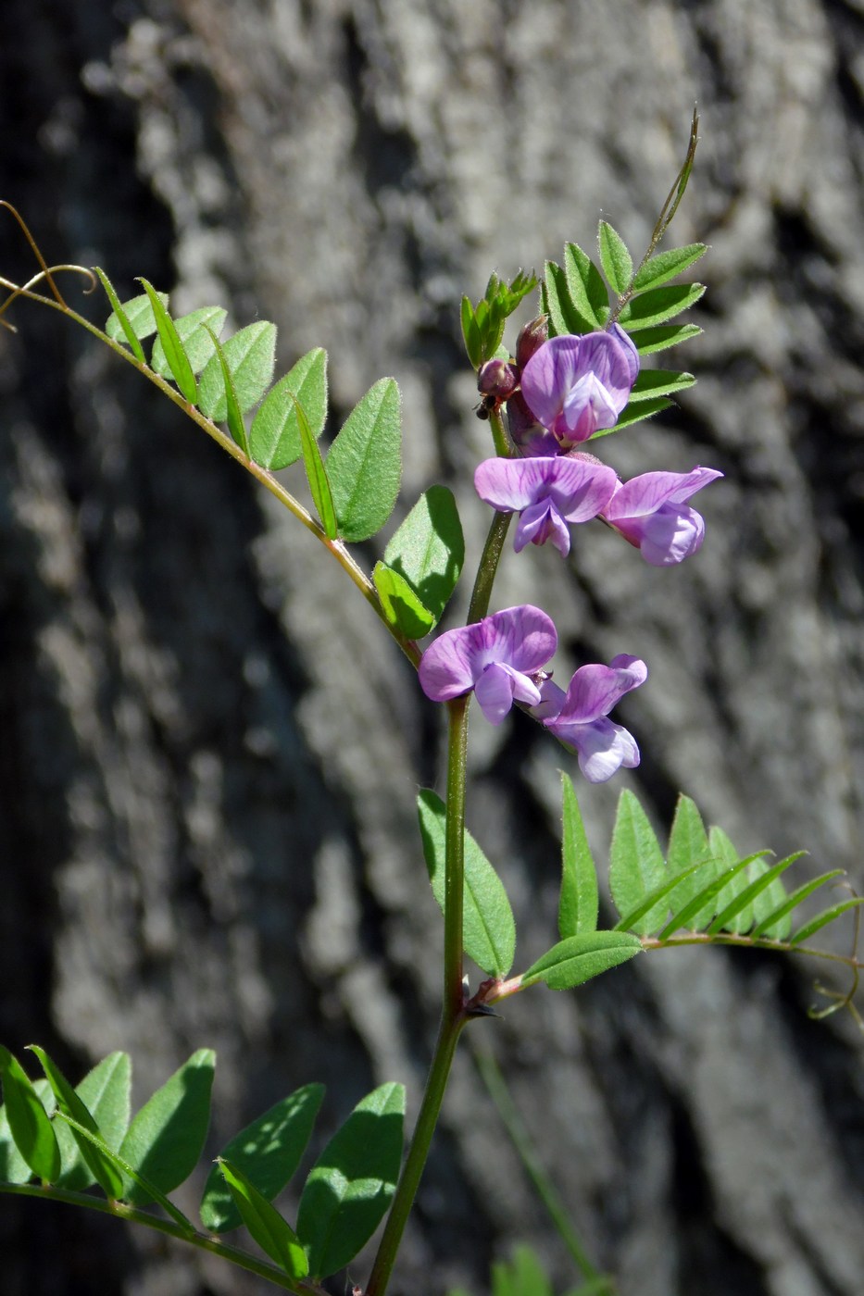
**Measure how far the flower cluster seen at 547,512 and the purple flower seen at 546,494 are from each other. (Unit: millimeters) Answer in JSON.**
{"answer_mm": 2}

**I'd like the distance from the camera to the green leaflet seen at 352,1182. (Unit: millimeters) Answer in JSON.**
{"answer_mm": 198}

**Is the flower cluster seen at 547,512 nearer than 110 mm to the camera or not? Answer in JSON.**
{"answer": false}

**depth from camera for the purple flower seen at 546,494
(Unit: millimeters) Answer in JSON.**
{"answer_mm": 180}

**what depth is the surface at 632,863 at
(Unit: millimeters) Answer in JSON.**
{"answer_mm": 214}

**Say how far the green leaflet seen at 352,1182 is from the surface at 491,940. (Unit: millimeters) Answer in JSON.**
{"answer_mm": 33}

